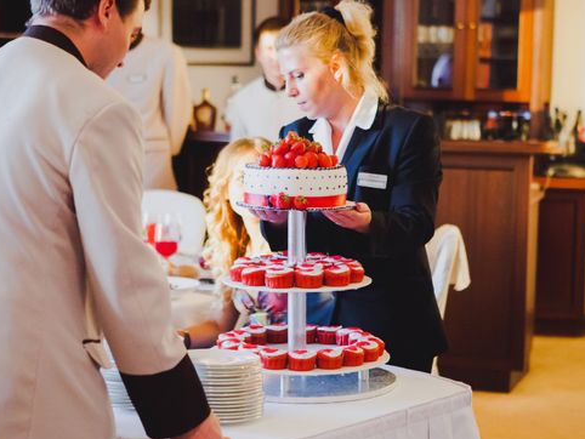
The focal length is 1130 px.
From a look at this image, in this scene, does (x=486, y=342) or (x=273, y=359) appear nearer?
(x=273, y=359)

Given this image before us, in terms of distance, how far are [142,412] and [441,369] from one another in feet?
12.1

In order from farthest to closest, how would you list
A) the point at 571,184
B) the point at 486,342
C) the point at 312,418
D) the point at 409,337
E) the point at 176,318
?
the point at 571,184 > the point at 486,342 > the point at 176,318 > the point at 409,337 > the point at 312,418

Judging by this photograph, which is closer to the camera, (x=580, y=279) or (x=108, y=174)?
(x=108, y=174)

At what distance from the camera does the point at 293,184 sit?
6.96 ft

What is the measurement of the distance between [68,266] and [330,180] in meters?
0.70

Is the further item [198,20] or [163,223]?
[198,20]

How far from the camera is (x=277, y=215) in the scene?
7.56 ft

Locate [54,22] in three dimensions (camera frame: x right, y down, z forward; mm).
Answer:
(-343, -284, 1625)

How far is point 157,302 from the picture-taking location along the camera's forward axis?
1.61 m

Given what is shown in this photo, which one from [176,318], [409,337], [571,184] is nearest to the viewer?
[409,337]

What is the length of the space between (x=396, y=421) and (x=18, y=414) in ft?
2.42

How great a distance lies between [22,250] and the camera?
5.03 feet

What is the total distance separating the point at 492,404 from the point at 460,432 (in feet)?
9.38

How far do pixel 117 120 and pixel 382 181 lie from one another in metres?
1.00

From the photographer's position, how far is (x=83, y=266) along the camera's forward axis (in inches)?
63.1

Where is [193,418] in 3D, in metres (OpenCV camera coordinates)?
(-0.15, 0.30, 1.68)

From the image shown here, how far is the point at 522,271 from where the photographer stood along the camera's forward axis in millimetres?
5066

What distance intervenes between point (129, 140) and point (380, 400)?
2.58 feet

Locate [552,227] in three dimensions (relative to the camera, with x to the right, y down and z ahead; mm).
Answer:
(1478, 45, 6413)

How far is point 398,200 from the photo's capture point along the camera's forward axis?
95.1 inches

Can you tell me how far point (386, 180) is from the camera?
2.45 m

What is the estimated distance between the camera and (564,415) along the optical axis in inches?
189
